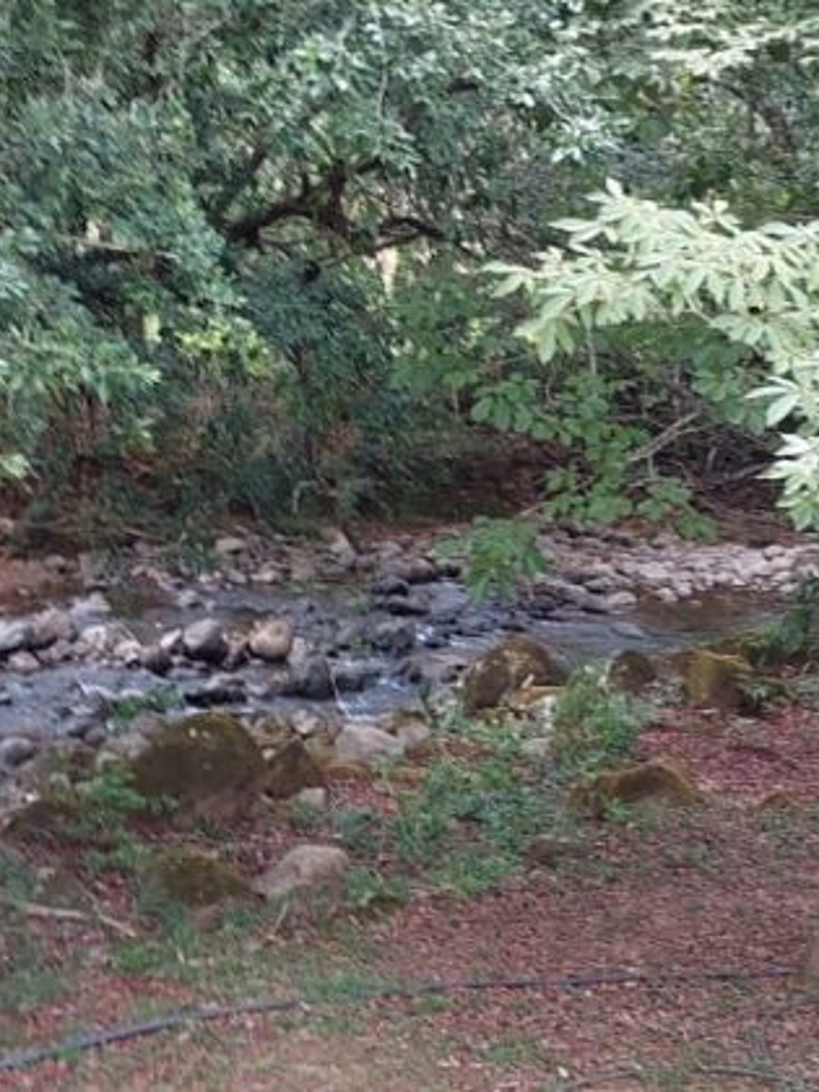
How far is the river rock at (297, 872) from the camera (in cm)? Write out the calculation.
Endpoints: (255, 883), (349, 856)
Real size ≈ 39.3 cm
Size in the image = √((349 − 255)² + (883 − 856)²) = 98 px
Focal length ≈ 1720 px
Depth = focal length × real size ÷ size in the image = 1720 × 39.3 ÷ 98 = 689.8 cm
